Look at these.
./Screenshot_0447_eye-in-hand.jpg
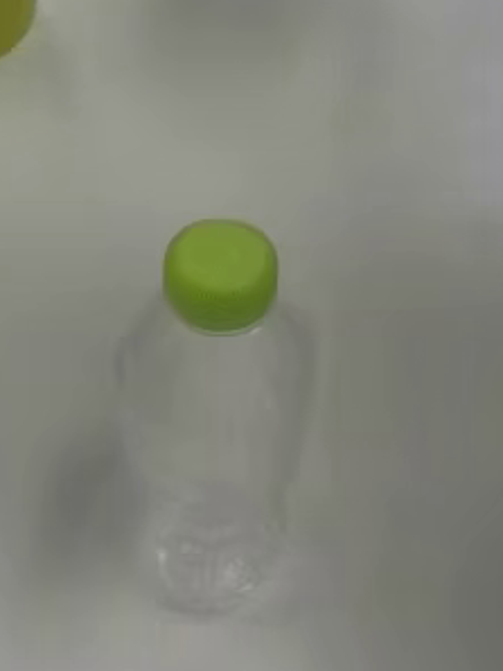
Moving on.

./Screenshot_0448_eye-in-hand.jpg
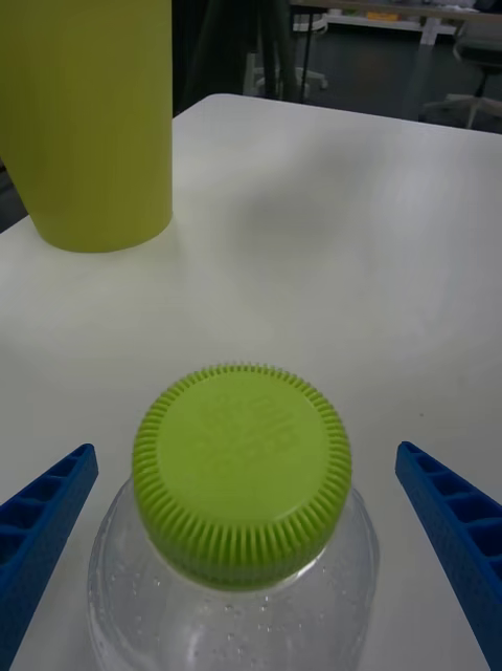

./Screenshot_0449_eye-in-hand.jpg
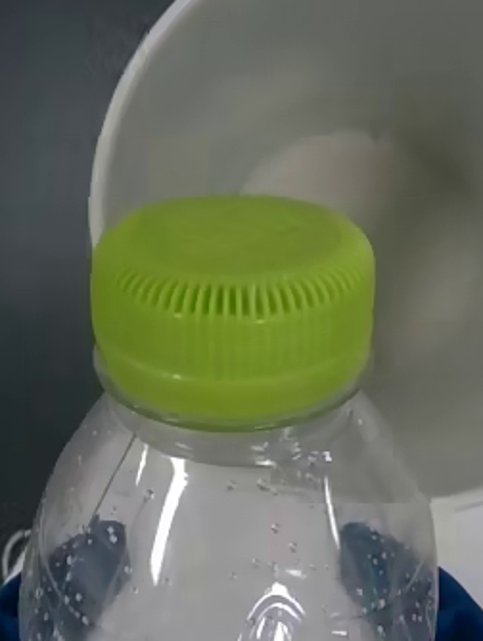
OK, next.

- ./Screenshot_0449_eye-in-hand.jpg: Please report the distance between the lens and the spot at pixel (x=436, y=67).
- Depth: 34.7cm.
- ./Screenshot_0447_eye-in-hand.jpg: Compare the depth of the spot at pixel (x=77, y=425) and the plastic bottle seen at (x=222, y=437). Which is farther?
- The spot at pixel (x=77, y=425).
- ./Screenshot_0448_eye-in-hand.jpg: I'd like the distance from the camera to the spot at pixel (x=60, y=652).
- 20.0cm, roughly.
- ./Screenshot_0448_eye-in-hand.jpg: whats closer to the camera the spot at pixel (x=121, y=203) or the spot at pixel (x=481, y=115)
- Pretty sure it's the spot at pixel (x=121, y=203).
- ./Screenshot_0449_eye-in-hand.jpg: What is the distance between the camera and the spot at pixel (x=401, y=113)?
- Roughly 41.8cm from the viewpoint.
